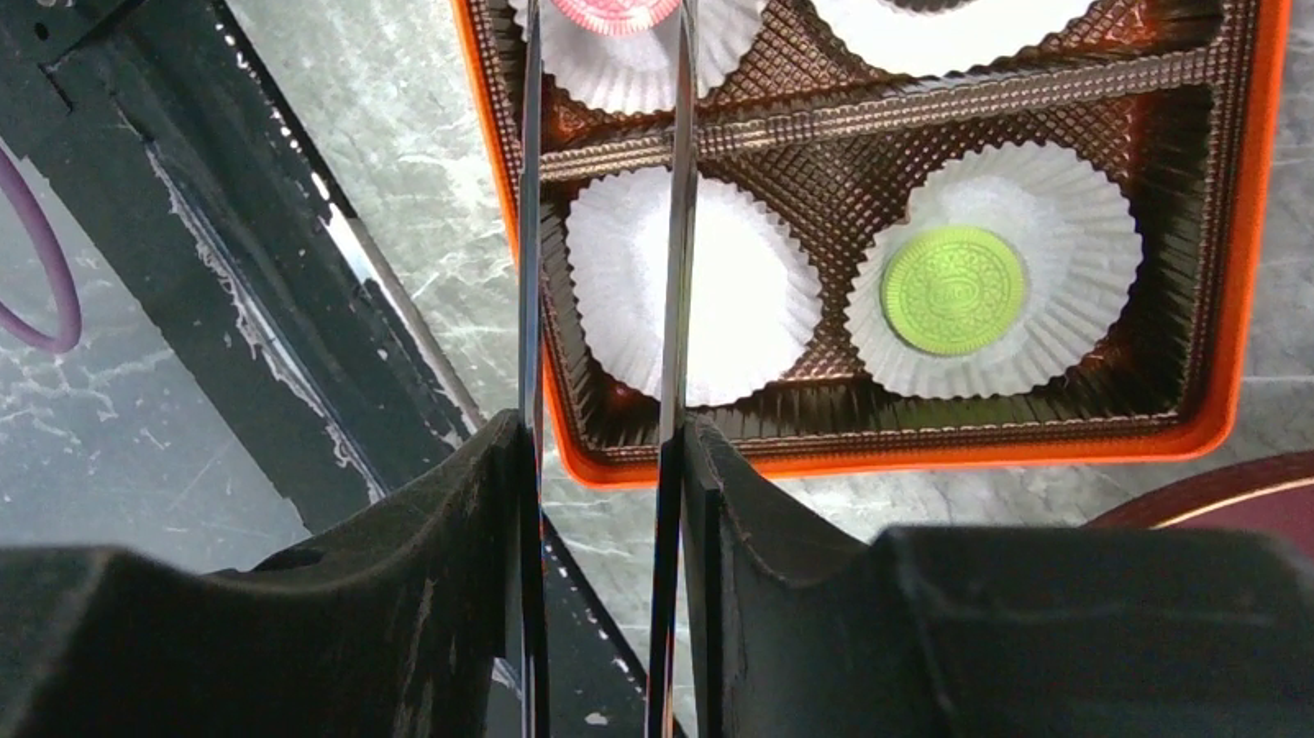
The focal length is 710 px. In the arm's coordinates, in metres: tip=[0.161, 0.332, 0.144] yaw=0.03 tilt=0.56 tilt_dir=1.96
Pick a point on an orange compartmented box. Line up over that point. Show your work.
Orange compartmented box: at (1260, 197)
Where the gripper would land: (692, 283)
Offset right in the image: about 0.146 m
Offset up in the image: about 0.042 m
Image right, in the arm's axes = (cos(yaw), sin(yaw)) = (cos(0.03), sin(0.03)) = (1.000, 0.030)
Image up, in the arm's axes = (-sin(yaw), cos(yaw)) = (-0.030, 1.000)
Move = offset right * image right + offset up * image up = 0.146 * (1.000, 0.030) + 0.042 * (-0.030, 1.000) = (0.145, 0.046) m
Goal = tip + move = (0.161, 0.332) + (0.145, 0.046) = (0.306, 0.378) m
Distance to move = sqrt(0.145^2 + 0.046^2) = 0.152 m
Lined up before the move (within 0.02 m)? 0.152 >= 0.02, so no
